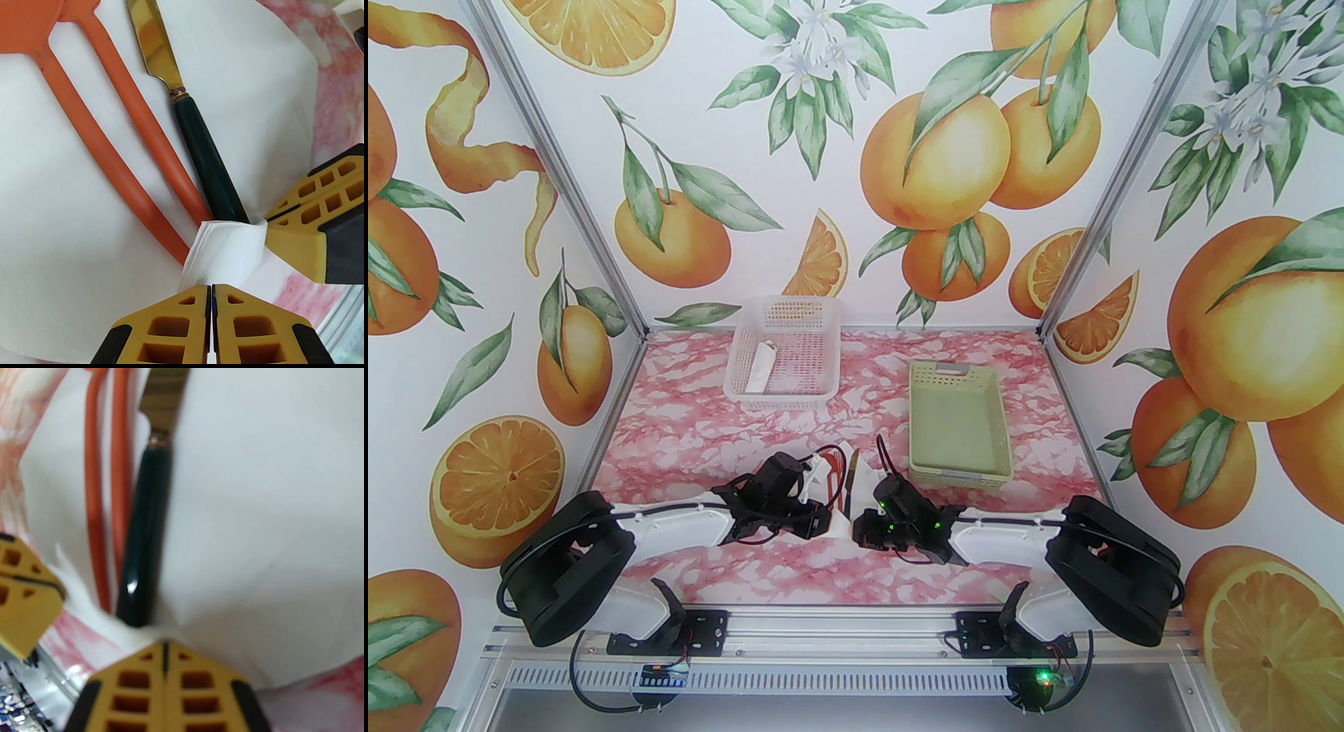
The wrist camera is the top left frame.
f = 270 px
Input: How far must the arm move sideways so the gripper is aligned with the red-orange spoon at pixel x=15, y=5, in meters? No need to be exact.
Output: 0.07 meters to the left.
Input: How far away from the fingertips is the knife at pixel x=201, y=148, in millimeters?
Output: 54 millimeters.
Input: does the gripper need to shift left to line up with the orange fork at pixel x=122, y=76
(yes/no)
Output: Yes.
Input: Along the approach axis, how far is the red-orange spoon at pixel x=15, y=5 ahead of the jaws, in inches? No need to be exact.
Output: 1 inch.
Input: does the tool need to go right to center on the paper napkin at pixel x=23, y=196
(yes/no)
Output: No.
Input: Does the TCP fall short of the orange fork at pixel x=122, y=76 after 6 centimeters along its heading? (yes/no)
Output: No.
